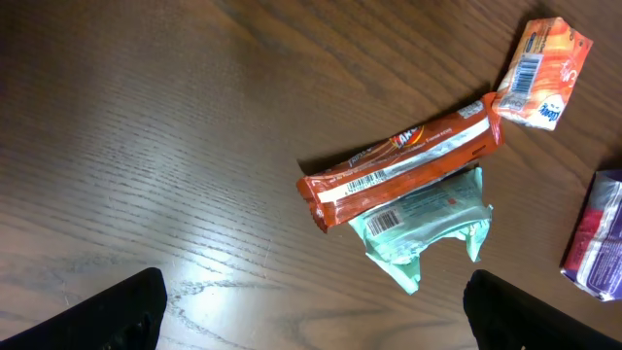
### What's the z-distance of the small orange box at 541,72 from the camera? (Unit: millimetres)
That's 230 millimetres.

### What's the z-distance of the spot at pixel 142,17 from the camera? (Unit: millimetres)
That's 194 millimetres.

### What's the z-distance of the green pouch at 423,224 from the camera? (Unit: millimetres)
That's 241 millimetres.

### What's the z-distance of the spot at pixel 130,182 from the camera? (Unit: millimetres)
That's 224 millimetres.

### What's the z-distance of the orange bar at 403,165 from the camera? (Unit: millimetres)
That's 241 millimetres.

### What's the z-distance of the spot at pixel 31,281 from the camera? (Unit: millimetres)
That's 231 millimetres.

